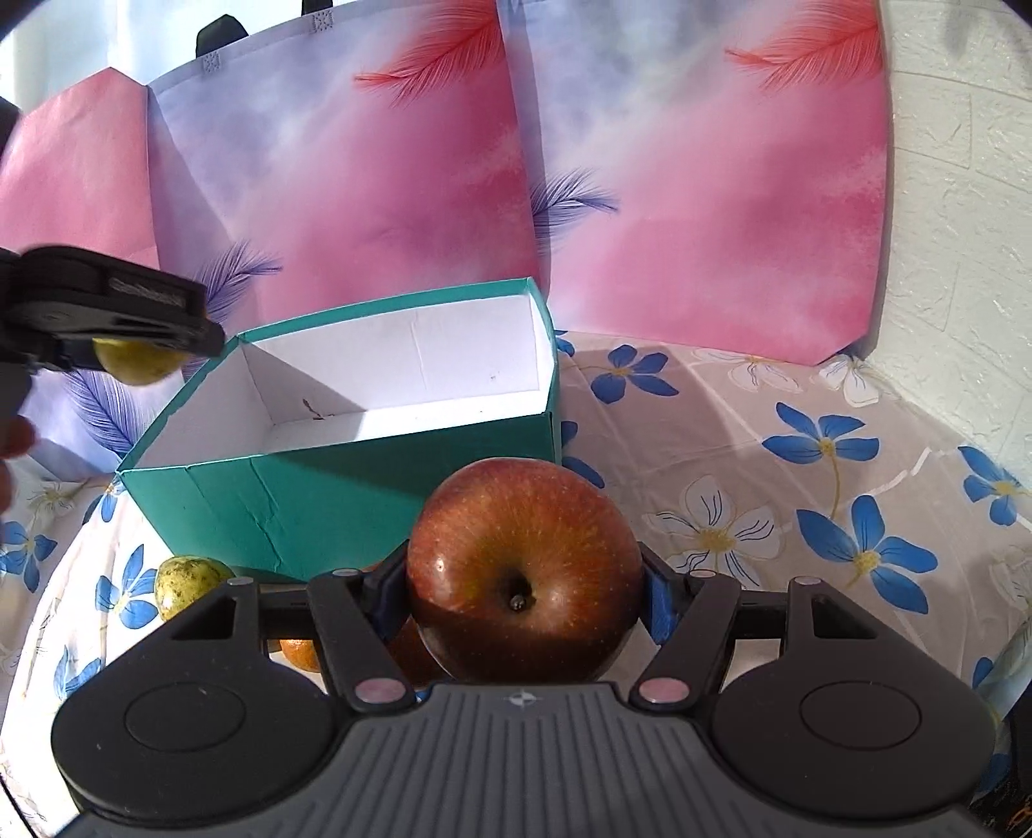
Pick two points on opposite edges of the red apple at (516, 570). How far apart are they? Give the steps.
Actual span ≈ 5.5 cm
Edge pixels: (406, 570), (644, 570)
Span in pixels = 644 - 406 = 238 px
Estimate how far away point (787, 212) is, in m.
0.356
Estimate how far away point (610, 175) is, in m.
0.423
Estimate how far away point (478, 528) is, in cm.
10.1
